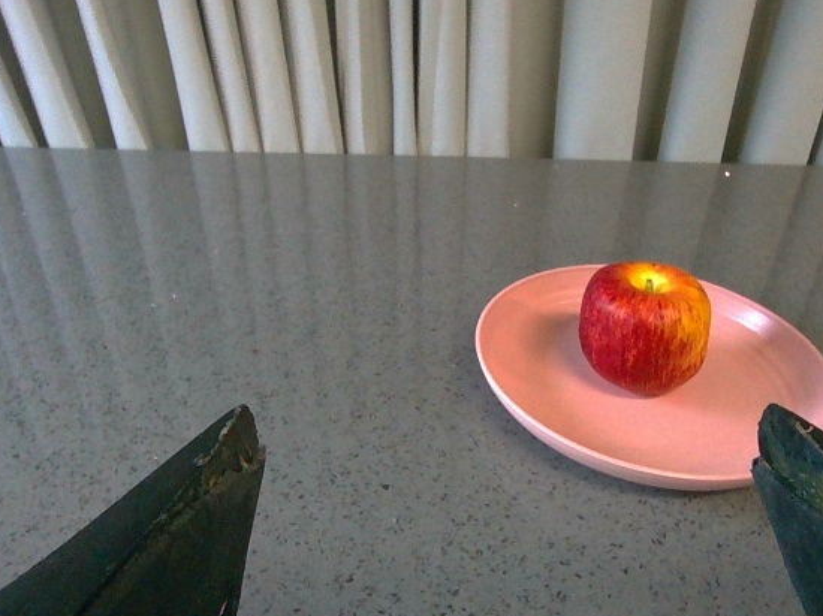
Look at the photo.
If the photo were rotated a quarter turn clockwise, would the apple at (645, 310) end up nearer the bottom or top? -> Bottom
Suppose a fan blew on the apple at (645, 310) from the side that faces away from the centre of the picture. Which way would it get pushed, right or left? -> Left
